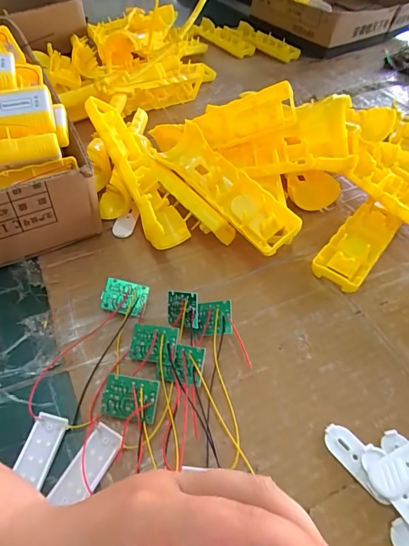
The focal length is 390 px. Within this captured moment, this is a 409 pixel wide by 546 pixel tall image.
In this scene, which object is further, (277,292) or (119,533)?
(277,292)

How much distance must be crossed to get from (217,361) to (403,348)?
0.144 meters

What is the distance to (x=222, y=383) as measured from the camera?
28.2cm

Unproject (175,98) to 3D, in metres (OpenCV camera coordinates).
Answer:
(-0.043, -0.256, 0.551)

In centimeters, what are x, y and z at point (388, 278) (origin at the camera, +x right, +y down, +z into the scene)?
(16.5, 0.4, 36.0)

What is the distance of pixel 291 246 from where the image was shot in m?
0.375

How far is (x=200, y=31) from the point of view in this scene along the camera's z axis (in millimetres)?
735

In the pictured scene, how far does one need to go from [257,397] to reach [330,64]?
0.664m

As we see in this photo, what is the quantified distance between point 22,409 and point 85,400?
0.141 ft

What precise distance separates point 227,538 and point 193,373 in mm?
141

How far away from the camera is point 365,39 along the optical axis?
0.763 metres

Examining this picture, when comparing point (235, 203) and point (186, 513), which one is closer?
point (186, 513)

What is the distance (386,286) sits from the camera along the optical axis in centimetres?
35.3

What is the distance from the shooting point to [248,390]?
282mm

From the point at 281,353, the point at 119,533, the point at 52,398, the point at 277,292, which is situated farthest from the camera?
the point at 277,292

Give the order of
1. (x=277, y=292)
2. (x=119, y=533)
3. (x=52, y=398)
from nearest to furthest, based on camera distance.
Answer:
(x=119, y=533) < (x=52, y=398) < (x=277, y=292)

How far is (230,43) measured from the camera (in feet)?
2.334

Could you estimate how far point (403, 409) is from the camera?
27.9cm

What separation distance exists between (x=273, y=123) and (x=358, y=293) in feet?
0.584

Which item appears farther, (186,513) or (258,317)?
(258,317)

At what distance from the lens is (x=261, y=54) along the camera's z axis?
2.335 feet

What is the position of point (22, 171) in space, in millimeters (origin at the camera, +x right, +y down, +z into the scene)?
(-152, -84, 310)

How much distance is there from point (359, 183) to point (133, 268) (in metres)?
0.236
